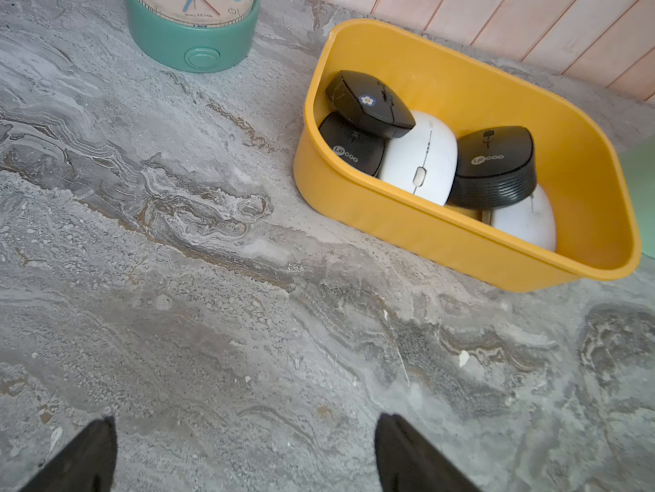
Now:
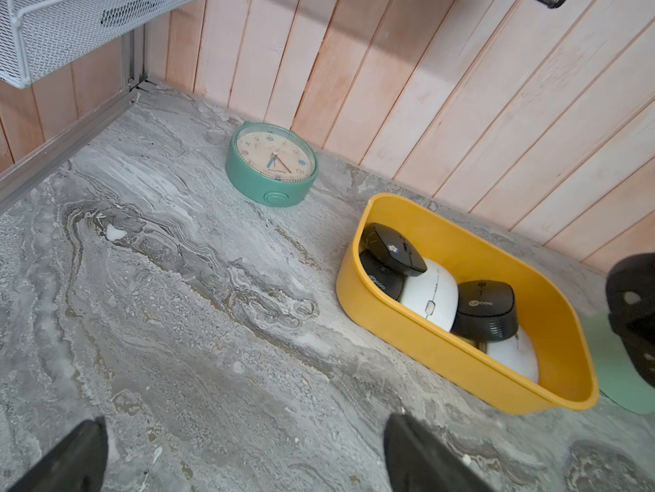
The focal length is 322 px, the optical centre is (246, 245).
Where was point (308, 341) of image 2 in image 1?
[258, 249]
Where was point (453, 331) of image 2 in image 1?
[450, 202]
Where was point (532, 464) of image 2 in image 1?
[541, 345]
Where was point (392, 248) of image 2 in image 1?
[366, 100]
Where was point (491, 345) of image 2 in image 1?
[498, 213]
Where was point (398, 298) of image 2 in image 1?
[375, 172]
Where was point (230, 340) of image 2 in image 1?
[149, 268]
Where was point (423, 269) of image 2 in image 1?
[410, 125]
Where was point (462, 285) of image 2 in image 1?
[463, 139]
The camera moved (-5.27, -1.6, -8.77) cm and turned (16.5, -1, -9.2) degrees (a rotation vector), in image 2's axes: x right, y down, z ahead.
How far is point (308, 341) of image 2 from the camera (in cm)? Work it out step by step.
Same point in image 1: (258, 249)
Lens distortion: small, but non-square pixels can throw off triangulation
Depth by eye ~ 31.1 cm
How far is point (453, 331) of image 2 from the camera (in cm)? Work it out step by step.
Same point in image 1: (450, 202)
Lens distortion: small
Without the rotation = (450, 202) rotated by (-16.5, 1, 9.2) degrees = (459, 330)
Shift in x = 459 - 453 = 6 px, too small to triangulate
Depth by eye ~ 34.8 cm
